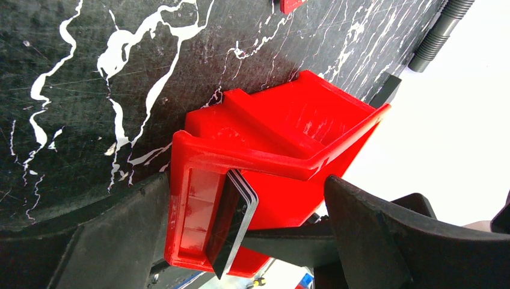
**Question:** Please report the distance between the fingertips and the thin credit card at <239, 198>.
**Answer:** Distance is 13mm.

